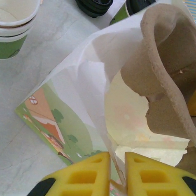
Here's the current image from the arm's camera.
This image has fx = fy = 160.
> How far must the jaws travel forward to reach the level of the takeout coffee cups at (x=7, y=29)?
It's 12.8 cm.
> What lateral offset separates the takeout coffee cups at (x=7, y=29) from the gripper's fingertips?
My estimate is 12.2 cm left.
